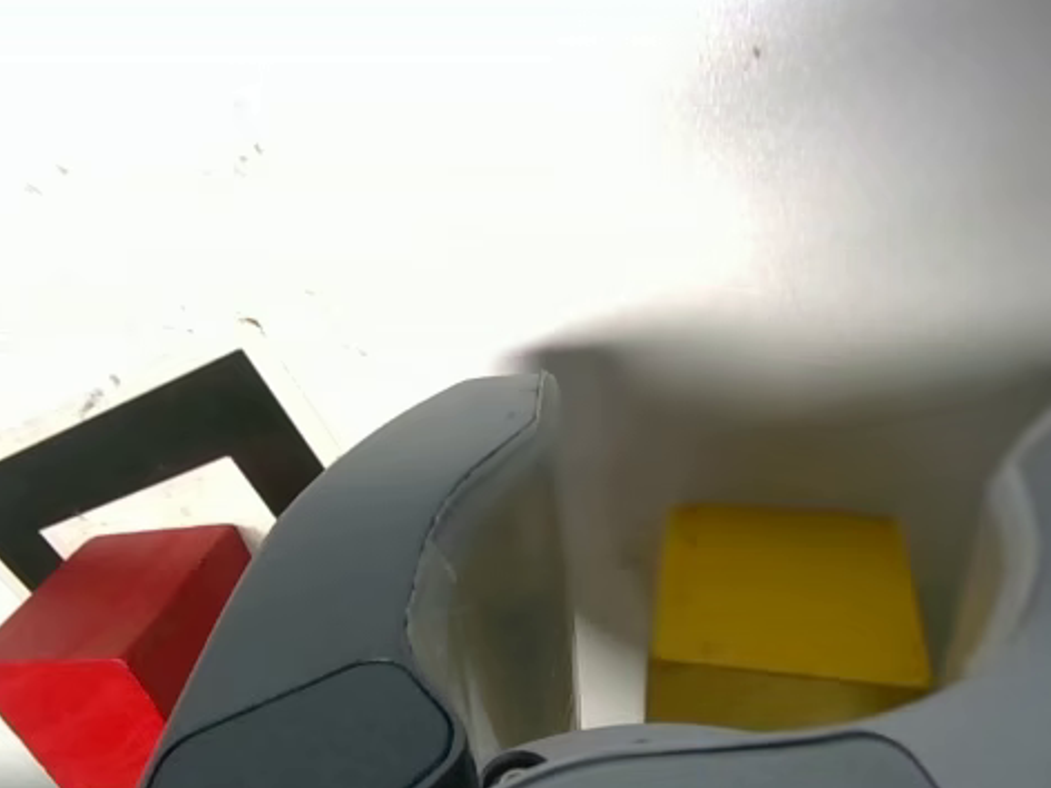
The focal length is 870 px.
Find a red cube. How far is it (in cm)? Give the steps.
Pixel: (87, 668)
Endpoints: (36, 755), (147, 532)
Apparent size = √((147 − 36)² + (755 − 532)²) = 249 px
Real size ≈ 4.9 cm
Depth = focal length × real size ÷ apparent size = 870 × 4.9 ÷ 249 = 17.1 cm
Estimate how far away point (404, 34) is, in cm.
12.5
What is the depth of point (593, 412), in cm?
15.4
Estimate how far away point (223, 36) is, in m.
0.131
